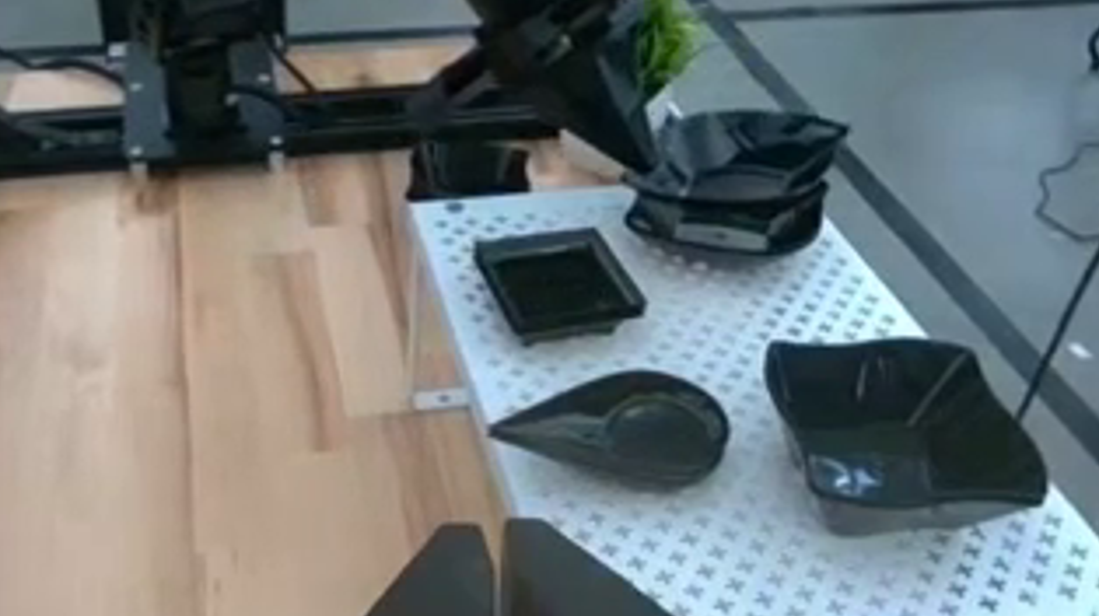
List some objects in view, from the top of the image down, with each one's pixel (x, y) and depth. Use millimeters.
1. black square bowl: [554, 285]; 530 mm
2. black leaf-shaped dish: [638, 428]; 448 mm
3. black leaf-shaped dish: [887, 435]; 435 mm

